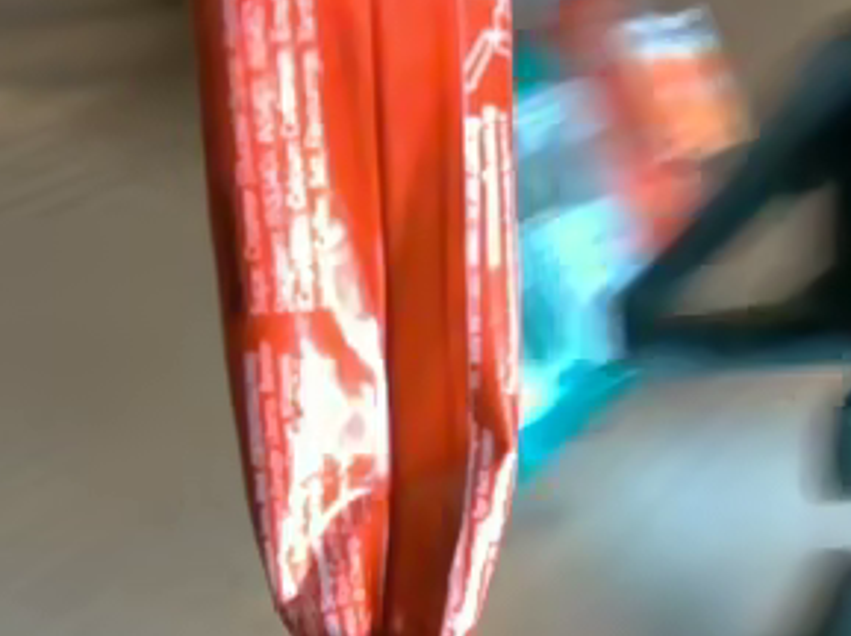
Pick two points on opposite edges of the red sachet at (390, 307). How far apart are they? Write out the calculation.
True size ≈ 2.5 cm
Opposite edges: (223, 315), (518, 302)
Apparent size = √((518 - 223)² + (315 - 302)²) = 295 px
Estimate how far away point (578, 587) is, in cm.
41.6
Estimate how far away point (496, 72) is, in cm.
7.8
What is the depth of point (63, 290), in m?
0.285
